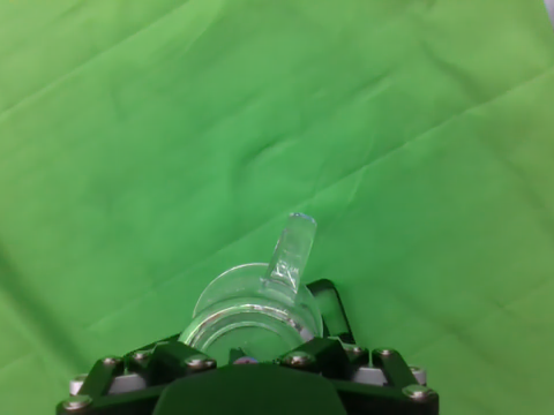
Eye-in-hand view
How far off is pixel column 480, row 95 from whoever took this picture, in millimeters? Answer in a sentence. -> I'd say 423 millimetres.
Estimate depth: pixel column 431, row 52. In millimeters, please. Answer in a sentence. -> Its depth is about 410 millimetres.
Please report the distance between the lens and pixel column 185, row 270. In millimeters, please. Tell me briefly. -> Estimated at 442 millimetres.
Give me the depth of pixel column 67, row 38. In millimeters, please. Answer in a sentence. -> Pixel column 67, row 38 sits about 379 millimetres away.
